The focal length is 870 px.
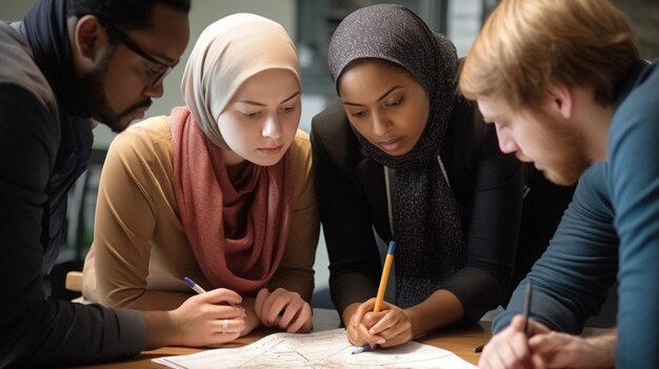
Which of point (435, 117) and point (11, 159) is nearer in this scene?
point (11, 159)

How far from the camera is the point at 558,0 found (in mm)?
1229

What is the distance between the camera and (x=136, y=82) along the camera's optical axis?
138 centimetres

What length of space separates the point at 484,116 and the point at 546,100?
0.13 m

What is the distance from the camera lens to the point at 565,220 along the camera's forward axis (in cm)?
154

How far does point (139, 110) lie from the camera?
142cm

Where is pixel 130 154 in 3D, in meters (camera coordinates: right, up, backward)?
(-0.38, 0.06, -1.66)

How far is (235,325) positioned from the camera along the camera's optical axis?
60.6 inches

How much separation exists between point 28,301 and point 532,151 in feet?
2.51

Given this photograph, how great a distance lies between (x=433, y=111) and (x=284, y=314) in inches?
19.8

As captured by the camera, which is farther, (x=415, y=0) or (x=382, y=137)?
(x=415, y=0)

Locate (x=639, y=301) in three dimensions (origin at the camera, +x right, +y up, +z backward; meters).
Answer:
(0.38, -0.14, -1.08)

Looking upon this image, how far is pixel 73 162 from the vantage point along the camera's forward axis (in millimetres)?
1511

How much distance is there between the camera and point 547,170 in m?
1.33

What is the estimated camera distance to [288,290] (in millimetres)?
1755

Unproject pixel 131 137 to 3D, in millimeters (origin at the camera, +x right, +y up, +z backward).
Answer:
(-384, 92, -1687)

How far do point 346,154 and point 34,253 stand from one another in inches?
29.5

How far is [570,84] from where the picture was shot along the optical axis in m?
1.20

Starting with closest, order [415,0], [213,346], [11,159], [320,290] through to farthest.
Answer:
[11,159], [213,346], [320,290], [415,0]

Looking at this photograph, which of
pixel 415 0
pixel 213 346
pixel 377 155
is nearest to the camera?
pixel 213 346

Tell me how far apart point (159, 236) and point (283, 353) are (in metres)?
0.39

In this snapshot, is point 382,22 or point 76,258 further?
point 76,258

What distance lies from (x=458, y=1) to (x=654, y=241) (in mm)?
3040
